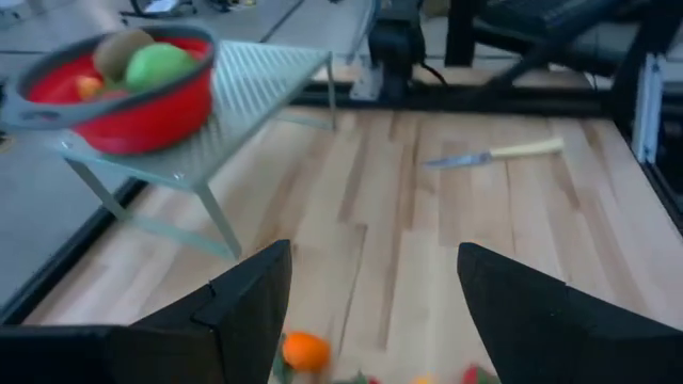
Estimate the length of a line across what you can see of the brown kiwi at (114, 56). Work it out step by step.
Physical size ~ 6.6 cm
Opposite edges: (100, 72), (138, 29)
Apparent size = sqrt((138 - 100)**2 + (72 - 29)**2) = 57 px
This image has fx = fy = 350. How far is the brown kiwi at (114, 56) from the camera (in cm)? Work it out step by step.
Distance from the camera = focal length * physical size / apparent size = 350 * 6.6 / 57 = 40.5 cm
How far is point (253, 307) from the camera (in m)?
0.075
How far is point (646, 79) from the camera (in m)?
0.493
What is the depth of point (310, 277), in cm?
39.6
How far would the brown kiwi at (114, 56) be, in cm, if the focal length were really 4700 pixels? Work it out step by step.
Distance from the camera = focal length * physical size / apparent size = 4700 * 6.6 / 57 = 544.2 cm
